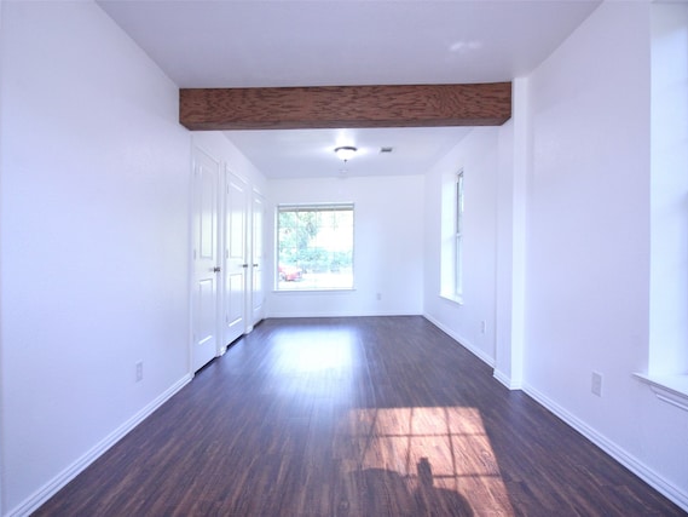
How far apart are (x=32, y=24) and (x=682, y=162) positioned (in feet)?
9.39

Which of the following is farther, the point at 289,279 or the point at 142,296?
the point at 289,279

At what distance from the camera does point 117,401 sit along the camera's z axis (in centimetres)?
209

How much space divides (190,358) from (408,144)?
3.28 metres

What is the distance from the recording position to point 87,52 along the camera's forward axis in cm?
183

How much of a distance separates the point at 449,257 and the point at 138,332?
4061 millimetres

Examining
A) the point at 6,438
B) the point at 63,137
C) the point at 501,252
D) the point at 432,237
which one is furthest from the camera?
the point at 432,237

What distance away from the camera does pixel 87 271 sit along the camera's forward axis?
6.00 ft

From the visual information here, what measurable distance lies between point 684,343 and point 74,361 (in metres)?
2.84

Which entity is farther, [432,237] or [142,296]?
[432,237]

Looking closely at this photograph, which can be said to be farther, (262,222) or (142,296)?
(262,222)

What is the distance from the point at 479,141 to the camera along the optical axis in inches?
149

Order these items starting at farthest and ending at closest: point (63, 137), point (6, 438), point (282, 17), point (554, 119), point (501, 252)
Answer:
point (501, 252) → point (554, 119) → point (282, 17) → point (63, 137) → point (6, 438)

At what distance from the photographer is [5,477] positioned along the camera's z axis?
1375mm

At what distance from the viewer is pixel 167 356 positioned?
270 cm

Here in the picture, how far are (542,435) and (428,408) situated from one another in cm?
68

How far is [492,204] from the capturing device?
347 centimetres

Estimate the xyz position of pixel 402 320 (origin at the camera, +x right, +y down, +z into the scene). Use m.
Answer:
(0.93, 0.99, 5.88)

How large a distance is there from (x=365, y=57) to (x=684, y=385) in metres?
2.43

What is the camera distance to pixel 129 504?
1.54 m

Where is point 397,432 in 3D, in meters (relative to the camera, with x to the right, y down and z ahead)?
(0.31, 1.02, 2.16)

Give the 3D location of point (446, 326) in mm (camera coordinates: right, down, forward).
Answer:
(1387, 916, 4967)

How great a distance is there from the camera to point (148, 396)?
2414mm
